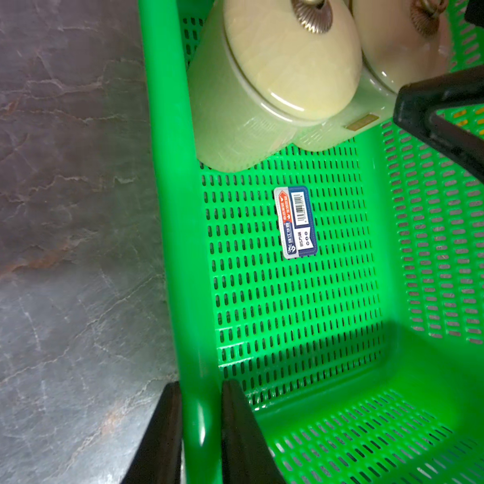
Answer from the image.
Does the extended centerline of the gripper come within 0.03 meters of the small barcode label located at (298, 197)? no
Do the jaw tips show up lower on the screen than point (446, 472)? no
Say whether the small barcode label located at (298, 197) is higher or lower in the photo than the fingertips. higher
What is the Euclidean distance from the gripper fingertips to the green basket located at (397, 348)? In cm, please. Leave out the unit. 24.3
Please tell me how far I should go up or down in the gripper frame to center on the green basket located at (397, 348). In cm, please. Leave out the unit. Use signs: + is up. -11.0
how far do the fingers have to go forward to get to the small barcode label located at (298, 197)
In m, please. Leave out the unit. 0.161
